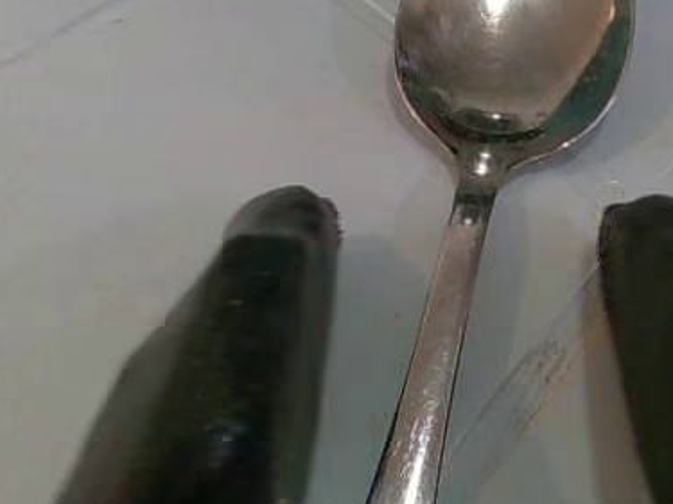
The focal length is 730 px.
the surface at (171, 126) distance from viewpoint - 12.5 centimeters
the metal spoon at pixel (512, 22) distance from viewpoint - 11.7 centimeters
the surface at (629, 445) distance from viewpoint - 9.2 centimeters
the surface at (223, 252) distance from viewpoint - 9.4 centimeters
